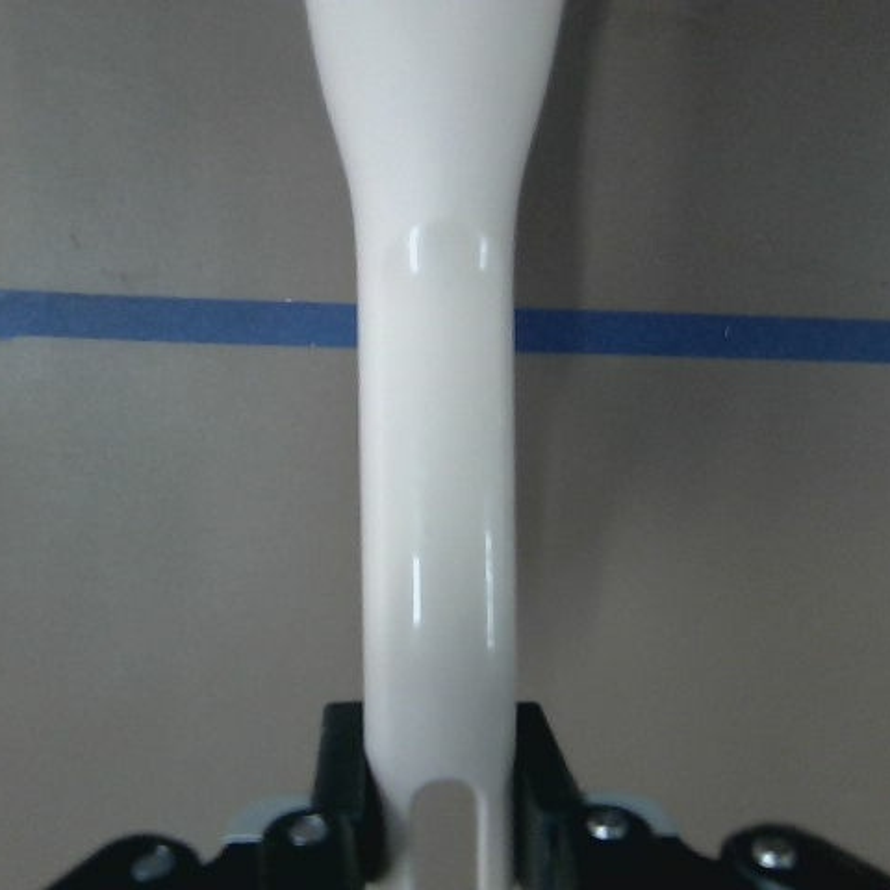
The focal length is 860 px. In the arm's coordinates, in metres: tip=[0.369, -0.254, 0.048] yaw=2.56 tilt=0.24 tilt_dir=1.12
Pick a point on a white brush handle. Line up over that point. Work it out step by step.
White brush handle: pixel (432, 82)
Going straight down, the gripper lands at: (434, 761)
Gap right in the picture ≈ 0.000 m
Gap up in the picture ≈ 0.117 m
Picture right, in the arm's axes = (cos(yaw), sin(yaw)) = (cos(2.56), sin(2.56)) = (-0.836, 0.549)
Picture up, in the arm's axes = (-sin(yaw), cos(yaw)) = (-0.549, -0.836)
Move = gap right × picture right + gap up × picture up = 0.000 × (-0.836, 0.549) + 0.117 × (-0.549, -0.836) = (-0.064, -0.098) m
New position = tip + move = (0.369, -0.254) + (-0.064, -0.098) = (0.305, -0.352) m
Length of the move = √((-0.064)² + (-0.098)²) = 0.117 m
Lined up before the move (within 0.02 m)? 0.117 ≥ 0.02, so no
